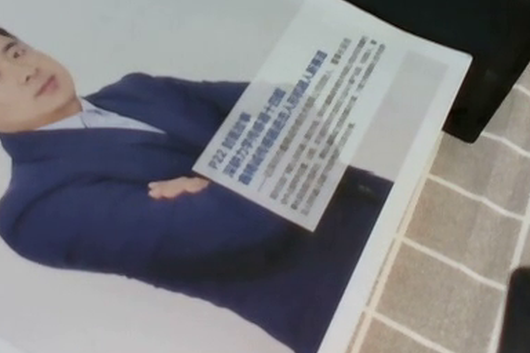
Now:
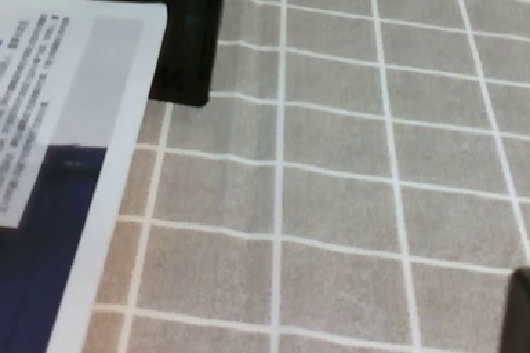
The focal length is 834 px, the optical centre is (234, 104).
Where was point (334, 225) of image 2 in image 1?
out of view
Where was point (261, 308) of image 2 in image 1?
[479, 349]
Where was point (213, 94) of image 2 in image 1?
[483, 134]
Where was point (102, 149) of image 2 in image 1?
[390, 182]
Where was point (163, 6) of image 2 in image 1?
[469, 57]
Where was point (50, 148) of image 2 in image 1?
[349, 168]
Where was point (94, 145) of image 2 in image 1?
[384, 176]
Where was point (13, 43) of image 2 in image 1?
[335, 59]
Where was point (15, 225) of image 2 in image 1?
[312, 229]
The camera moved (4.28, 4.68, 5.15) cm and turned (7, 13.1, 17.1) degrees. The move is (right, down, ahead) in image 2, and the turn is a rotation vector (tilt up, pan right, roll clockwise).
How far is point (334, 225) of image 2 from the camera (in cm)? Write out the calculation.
Match in image 1: out of view, so can't triangulate
Depth ≈ 32.5 cm
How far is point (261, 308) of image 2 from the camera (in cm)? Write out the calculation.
Match in image 1: (479, 349)
Lens distortion: small
With the camera's turn undone = (479, 349) rotated by (-7, -13.1, -17.1) degrees = (364, 392)
Parallax in x = 364 - 261 = 103 px
Pixels from centre = 364 - 234 = 130 px
Depth = (focal length * move right - pixels from centre * move ahead) / parallax = (834 * 4.28 - 130 * 5.15) / 103 = (3569.52 - 669.5) / 103 = 2900.02 / 103 = 28.2 cm
